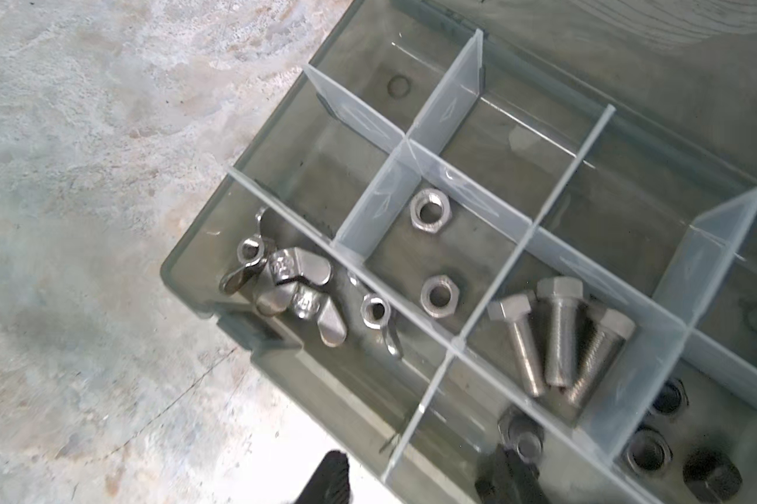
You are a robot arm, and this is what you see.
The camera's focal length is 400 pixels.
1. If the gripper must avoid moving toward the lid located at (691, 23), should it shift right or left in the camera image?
left
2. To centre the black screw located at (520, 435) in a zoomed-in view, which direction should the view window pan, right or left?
right
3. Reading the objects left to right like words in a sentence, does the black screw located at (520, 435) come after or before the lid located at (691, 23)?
before
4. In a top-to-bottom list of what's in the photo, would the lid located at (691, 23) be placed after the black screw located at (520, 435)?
no
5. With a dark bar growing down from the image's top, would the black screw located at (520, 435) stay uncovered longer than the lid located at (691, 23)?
yes
